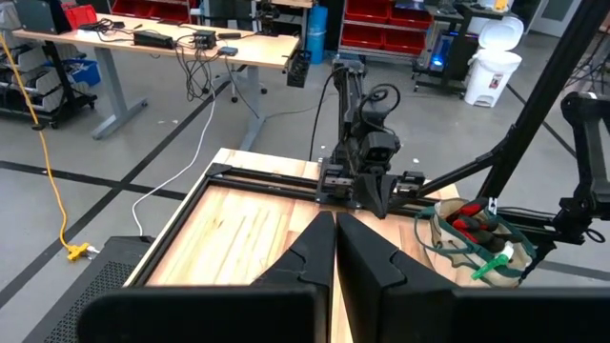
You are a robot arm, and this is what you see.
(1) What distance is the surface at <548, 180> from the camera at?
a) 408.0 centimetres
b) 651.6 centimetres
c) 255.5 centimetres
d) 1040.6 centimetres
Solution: c)
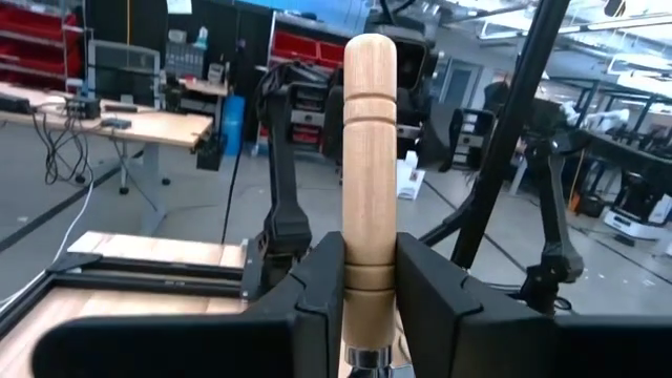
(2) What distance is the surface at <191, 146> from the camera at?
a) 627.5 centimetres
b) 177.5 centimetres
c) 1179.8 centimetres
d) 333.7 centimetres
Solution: b)
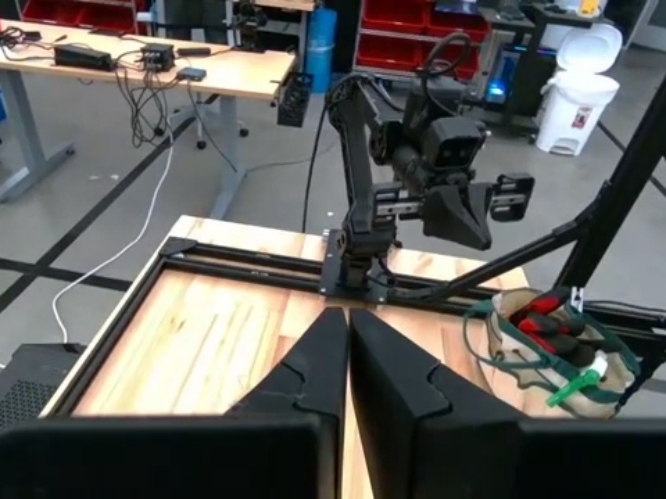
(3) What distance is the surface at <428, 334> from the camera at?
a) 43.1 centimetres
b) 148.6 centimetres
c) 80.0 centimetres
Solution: c)
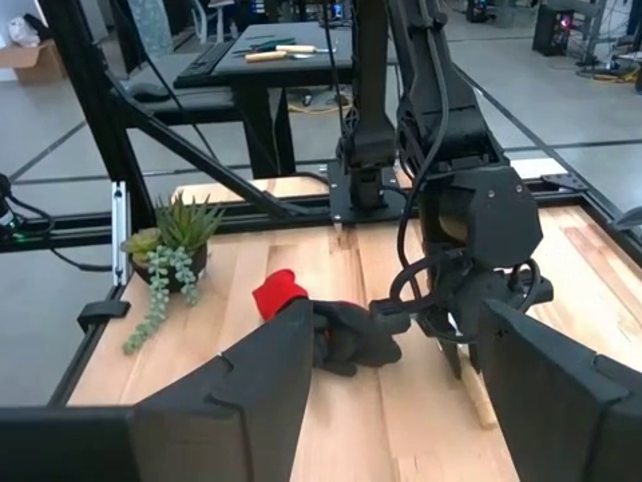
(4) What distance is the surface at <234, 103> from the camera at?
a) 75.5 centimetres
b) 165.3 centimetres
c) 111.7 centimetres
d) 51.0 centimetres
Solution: c)
